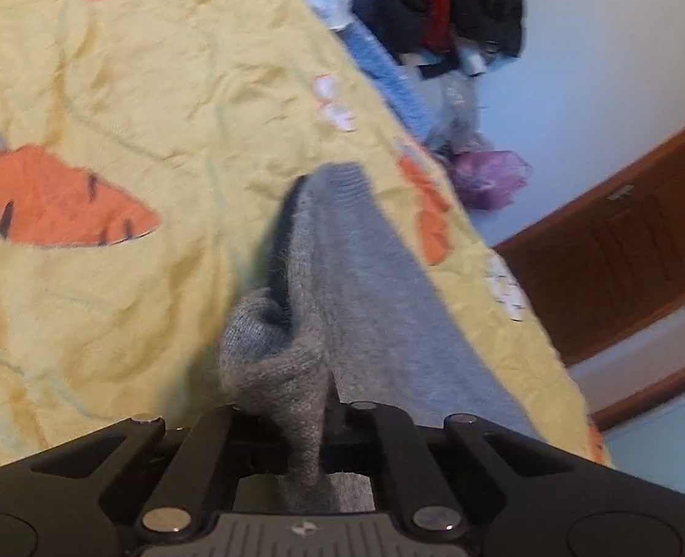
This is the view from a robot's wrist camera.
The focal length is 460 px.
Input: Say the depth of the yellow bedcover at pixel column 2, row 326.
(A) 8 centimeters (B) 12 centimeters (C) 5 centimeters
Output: B
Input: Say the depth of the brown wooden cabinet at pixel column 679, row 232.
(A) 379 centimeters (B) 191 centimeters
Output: B
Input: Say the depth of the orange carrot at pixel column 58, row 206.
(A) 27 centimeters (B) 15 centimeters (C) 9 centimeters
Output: B
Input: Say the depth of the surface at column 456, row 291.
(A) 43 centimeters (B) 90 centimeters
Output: A
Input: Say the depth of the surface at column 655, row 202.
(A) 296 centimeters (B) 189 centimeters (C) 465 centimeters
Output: B
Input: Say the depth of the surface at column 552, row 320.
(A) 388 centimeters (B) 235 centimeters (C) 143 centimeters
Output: B
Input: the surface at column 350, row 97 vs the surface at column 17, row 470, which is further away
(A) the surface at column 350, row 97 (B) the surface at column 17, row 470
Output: A
